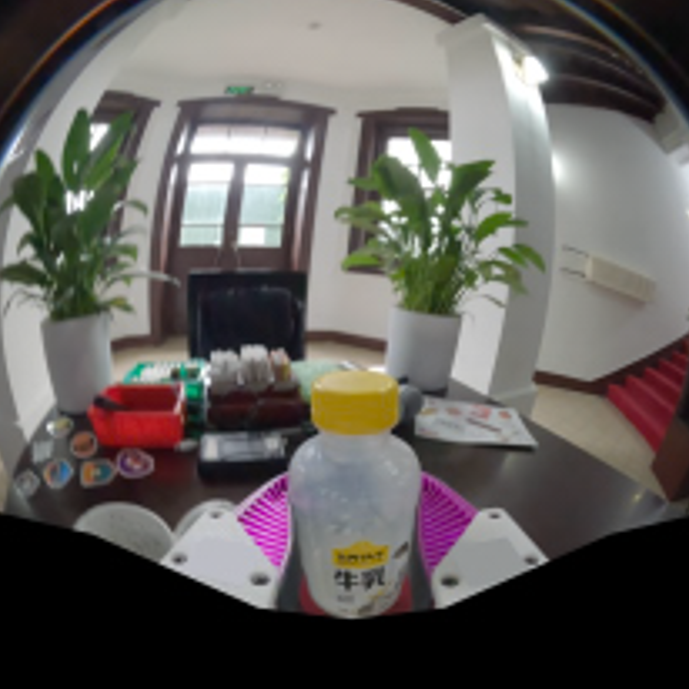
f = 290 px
Operator: Compare the surface at (252, 533) with the surface at (336, 269): which one is closer to the camera? Answer in a sentence.
Robot: The surface at (252, 533) is closer to the camera.
Operator: What distance separates the surface at (526, 523) from the camera? Roughly is fine. Tell me briefly.
Robot: 0.2 m from the camera.
Operator: What depth would a depth sensor at the camera report for the surface at (597, 399)? Roughly is fine. Answer in a sentence.
Robot: It's about 2.3 m away.
